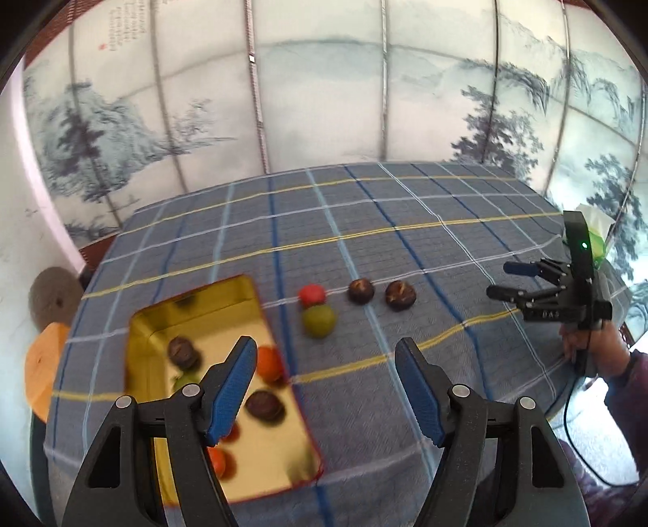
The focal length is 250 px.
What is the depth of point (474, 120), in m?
0.79
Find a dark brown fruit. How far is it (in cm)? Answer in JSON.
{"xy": [399, 293], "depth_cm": 29.5}
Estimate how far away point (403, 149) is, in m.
0.95
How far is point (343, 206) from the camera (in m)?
0.49
